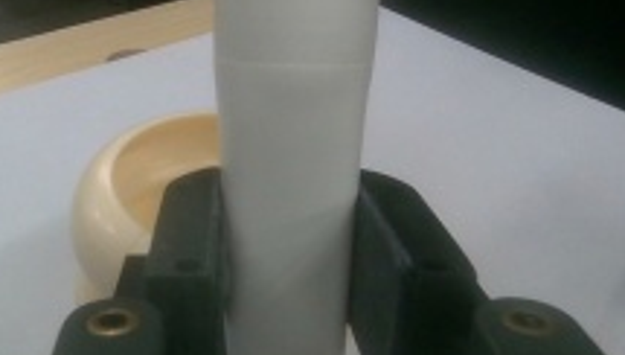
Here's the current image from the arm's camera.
distance from the surface at (417, 117) to the surface at (428, 62) is roughly 10 centimetres
distance from the surface at (443, 144) to the surface at (303, 318) is roughly 37 centimetres
distance from the surface at (600, 205) to the surface at (379, 146) is roughly 14 centimetres
